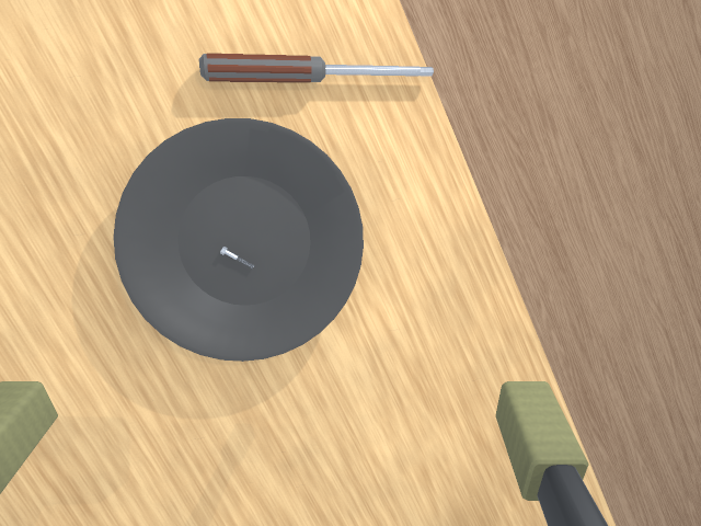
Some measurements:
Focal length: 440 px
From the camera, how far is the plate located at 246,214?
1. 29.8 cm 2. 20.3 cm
1

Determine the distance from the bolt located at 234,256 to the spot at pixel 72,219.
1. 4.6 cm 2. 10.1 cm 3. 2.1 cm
2

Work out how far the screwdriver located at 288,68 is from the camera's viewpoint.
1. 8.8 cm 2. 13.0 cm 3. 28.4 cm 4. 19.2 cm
3

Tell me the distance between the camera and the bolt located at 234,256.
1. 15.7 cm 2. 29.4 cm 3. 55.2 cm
2

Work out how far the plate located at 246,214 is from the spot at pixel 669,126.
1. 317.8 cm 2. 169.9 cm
2

